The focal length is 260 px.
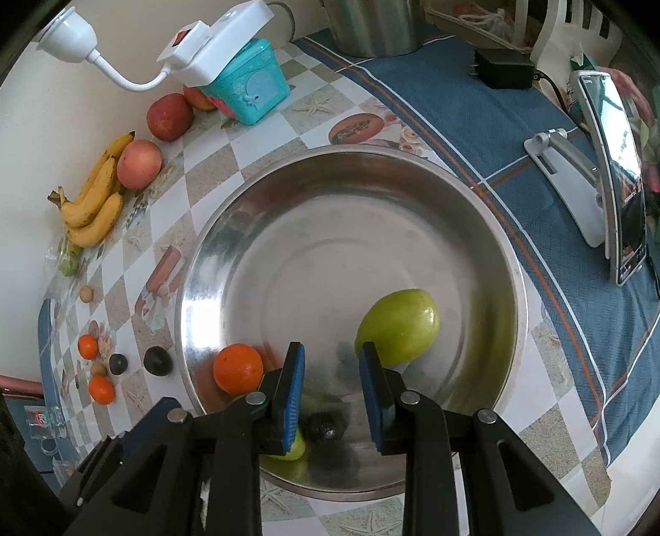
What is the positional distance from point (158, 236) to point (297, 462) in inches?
10.50

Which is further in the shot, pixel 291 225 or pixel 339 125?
pixel 339 125

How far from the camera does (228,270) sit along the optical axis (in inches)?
7.80

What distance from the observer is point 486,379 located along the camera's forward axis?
12.0 centimetres

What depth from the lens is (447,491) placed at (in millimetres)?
35

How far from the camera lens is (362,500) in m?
0.103

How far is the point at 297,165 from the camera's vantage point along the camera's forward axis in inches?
7.07

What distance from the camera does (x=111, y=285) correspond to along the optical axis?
0.847 ft

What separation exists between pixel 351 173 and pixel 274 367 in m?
0.151

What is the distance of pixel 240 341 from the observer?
7.29 inches

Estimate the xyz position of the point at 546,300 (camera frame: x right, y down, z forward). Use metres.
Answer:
(0.153, 0.020, 0.133)

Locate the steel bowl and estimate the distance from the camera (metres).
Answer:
[505,247], 0.123 metres

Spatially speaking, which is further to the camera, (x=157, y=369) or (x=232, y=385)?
(x=157, y=369)

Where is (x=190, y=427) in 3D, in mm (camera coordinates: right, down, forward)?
(-43, 49, 60)

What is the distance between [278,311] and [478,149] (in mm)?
212

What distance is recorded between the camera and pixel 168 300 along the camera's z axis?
218mm

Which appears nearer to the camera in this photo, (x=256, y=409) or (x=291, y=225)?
(x=256, y=409)

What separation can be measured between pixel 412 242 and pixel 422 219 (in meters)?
0.018
